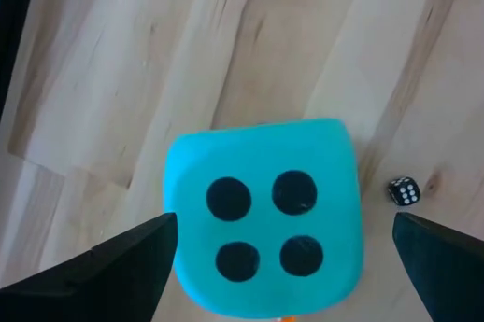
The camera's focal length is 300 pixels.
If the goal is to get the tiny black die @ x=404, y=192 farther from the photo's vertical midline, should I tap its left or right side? Left
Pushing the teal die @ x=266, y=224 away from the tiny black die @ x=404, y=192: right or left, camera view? Left
